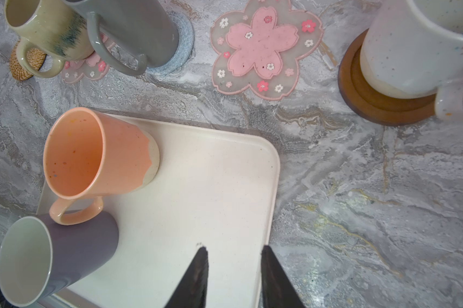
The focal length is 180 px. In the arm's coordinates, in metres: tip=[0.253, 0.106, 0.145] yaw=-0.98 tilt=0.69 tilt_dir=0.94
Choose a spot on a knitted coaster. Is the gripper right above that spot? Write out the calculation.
Knitted coaster: at (179, 50)
Spot straight below the gripper: (261, 217)
Gap right in the image ≈ -0.117 m
Gap up in the image ≈ 0.228 m
Image right, in the arm's axes = (cos(yaw), sin(yaw)) = (cos(-0.98), sin(-0.98)) = (0.557, -0.830)
Image up, in the arm's axes = (-sin(yaw), cos(yaw)) = (0.830, 0.557)
Move = gap right * image right + gap up * image up = -0.117 * (0.557, -0.830) + 0.228 * (0.830, 0.557) = (0.124, 0.224) m
Target = tip + move = (0.253, 0.106) + (0.124, 0.224) = (0.377, 0.330) m
Distance to move = sqrt(0.124^2 + 0.224^2) = 0.256 m
Lined up (within 0.02 m)? 0.256 >= 0.02, so no
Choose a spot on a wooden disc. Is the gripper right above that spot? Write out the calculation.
Wooden disc: at (366, 104)
Spot straight below the gripper: (261, 217)
Gap right in the image ≈ 0.118 m
Gap up in the image ≈ 0.116 m
Image right, in the arm's axes = (cos(yaw), sin(yaw)) = (cos(-0.98), sin(-0.98)) = (0.557, -0.830)
Image up, in the arm's axes = (-sin(yaw), cos(yaw)) = (0.830, 0.557)
Move = gap right * image right + gap up * image up = 0.118 * (0.557, -0.830) + 0.116 * (0.830, 0.557) = (0.162, -0.033) m
Target = tip + move = (0.253, 0.106) + (0.162, -0.033) = (0.415, 0.073) m
Distance to move = sqrt(0.162^2 + (-0.033)^2) = 0.165 m
Lined up (within 0.02 m)? 0.165 >= 0.02, so no
